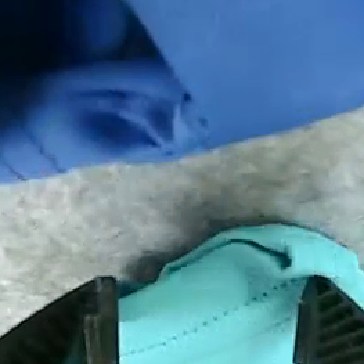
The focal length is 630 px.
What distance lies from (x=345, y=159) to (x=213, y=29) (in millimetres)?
52

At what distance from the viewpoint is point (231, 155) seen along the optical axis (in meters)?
0.122

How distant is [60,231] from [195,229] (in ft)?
0.101

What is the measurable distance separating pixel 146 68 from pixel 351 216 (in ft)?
0.180

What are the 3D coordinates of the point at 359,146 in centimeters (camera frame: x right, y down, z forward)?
(3.2, -0.7, 11.7)

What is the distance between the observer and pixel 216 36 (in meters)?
0.078

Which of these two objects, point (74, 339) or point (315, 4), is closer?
point (315, 4)

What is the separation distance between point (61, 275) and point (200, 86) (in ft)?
0.271

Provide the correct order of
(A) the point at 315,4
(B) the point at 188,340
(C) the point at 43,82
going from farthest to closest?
(B) the point at 188,340 > (C) the point at 43,82 > (A) the point at 315,4

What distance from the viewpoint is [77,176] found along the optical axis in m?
0.129

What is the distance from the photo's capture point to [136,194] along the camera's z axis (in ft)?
0.428

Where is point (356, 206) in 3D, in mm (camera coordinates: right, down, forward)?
(34, 5, 127)

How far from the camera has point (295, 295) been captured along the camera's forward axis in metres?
0.132

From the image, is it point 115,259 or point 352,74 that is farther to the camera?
point 115,259

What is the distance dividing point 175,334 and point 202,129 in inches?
2.19

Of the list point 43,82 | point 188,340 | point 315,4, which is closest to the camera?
point 315,4

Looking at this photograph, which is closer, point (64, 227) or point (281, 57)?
point (281, 57)

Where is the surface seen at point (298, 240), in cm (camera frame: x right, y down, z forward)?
(2.3, 1.2, 12.7)

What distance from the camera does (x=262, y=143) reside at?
119 millimetres

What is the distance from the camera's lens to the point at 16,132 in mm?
96

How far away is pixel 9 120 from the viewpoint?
96 millimetres

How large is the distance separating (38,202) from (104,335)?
35 millimetres

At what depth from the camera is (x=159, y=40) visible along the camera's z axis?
0.255 ft
